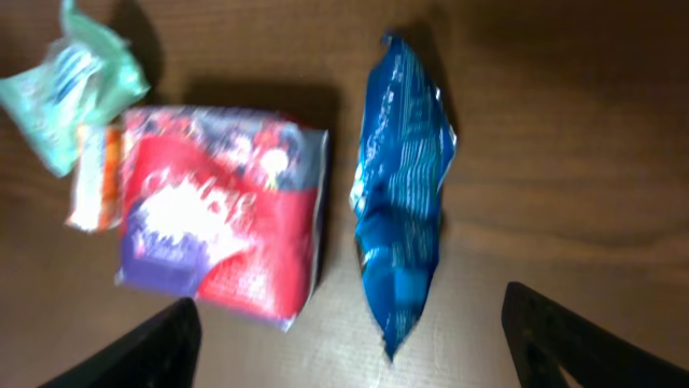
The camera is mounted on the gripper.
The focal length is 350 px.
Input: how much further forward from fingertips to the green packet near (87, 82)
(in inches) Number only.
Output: 6.9
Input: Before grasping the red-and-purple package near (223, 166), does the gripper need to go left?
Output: yes
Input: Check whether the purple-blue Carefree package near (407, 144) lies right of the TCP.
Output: yes
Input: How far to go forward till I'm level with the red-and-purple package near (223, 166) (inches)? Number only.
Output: 4.4
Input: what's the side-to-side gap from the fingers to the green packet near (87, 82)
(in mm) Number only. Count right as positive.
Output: -177
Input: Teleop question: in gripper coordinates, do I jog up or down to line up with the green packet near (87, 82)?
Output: up
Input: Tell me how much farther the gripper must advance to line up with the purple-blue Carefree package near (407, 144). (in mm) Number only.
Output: 108
